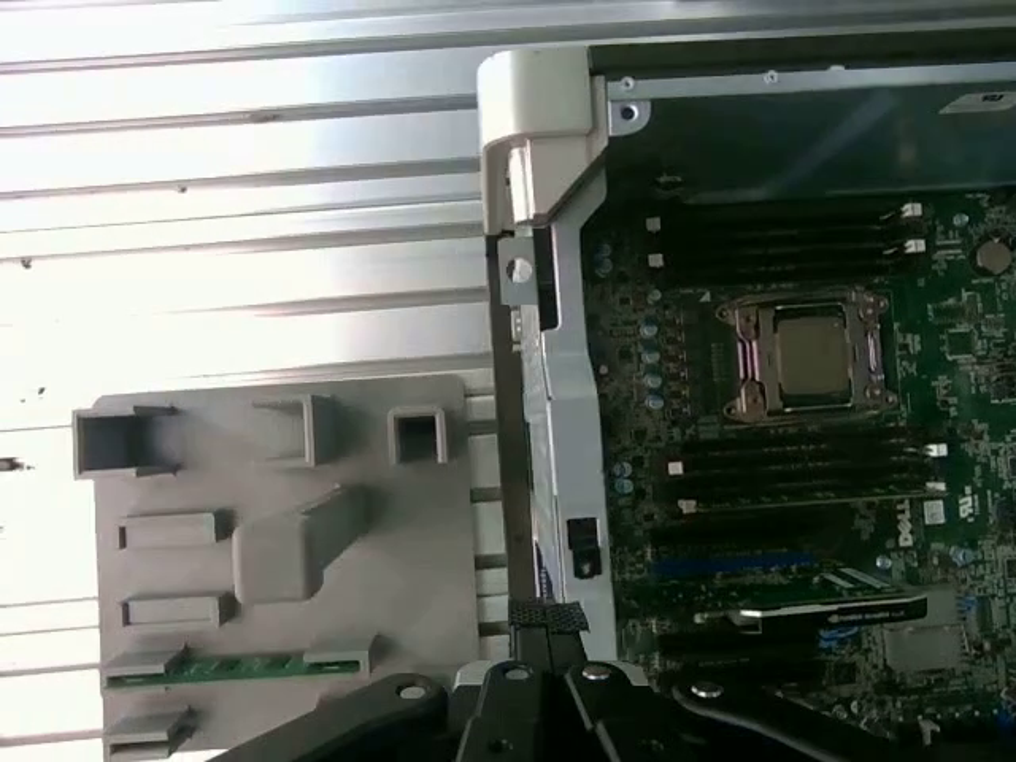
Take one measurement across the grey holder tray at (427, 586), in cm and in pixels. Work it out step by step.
Actual size ~ 21.8 cm
Edge pixels: (96, 581), (474, 539)
Size in the image = sqrt((474 - 96)**2 + (581 - 539)**2) = 380 px
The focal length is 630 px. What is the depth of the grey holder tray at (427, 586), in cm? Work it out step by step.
Distance from the camera = focal length * actual size / size in the image = 630 * 21.8 / 380 = 36.1 cm
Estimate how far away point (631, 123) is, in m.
0.215
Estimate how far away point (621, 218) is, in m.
0.361
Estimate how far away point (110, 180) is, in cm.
37.6
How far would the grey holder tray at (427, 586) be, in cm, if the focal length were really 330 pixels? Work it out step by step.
Distance from the camera = focal length * actual size / size in the image = 330 * 21.8 / 380 = 18.9 cm
